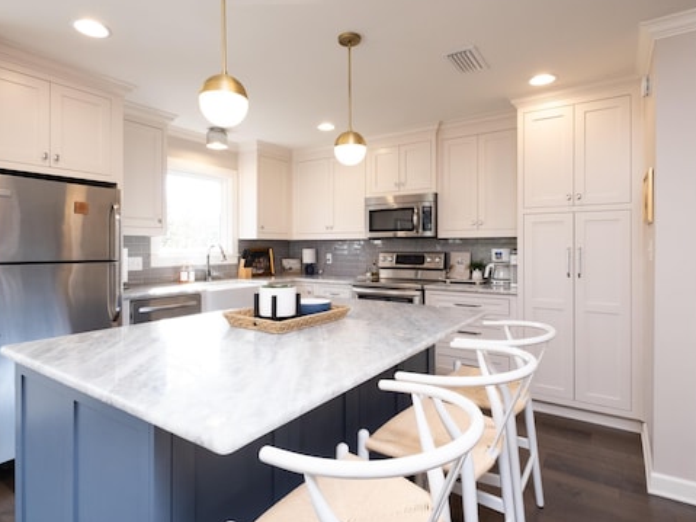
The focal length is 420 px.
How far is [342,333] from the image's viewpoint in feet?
5.64

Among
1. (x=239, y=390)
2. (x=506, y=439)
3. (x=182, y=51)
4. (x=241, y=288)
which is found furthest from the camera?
(x=241, y=288)

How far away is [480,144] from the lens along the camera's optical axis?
3814 millimetres

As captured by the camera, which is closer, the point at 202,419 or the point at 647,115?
the point at 202,419

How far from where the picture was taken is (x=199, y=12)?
206 cm

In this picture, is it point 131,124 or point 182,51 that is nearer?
point 182,51

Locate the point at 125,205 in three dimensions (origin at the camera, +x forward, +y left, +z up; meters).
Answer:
(3.27, 1.78, 0.44)

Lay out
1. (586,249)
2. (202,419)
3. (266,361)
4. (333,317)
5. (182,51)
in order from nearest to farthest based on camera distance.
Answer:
(202,419)
(266,361)
(333,317)
(182,51)
(586,249)

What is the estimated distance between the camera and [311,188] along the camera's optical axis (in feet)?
16.0

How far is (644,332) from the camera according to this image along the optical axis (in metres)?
2.84

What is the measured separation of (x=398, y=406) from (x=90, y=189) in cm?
232

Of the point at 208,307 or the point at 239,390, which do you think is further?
the point at 208,307

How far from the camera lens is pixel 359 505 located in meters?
1.04

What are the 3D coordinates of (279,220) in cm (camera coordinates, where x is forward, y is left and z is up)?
(488, 81, 48)

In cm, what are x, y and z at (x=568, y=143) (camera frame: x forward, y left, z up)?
(318, -165, 88)

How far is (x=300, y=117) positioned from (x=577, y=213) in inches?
93.5

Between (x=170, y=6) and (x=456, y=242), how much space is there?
3.13m

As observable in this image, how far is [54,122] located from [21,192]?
542mm

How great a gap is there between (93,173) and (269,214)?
214 cm

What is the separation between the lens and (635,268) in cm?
292

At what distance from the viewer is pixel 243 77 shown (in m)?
2.82

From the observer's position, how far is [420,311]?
229 cm

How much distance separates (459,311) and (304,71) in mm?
1836
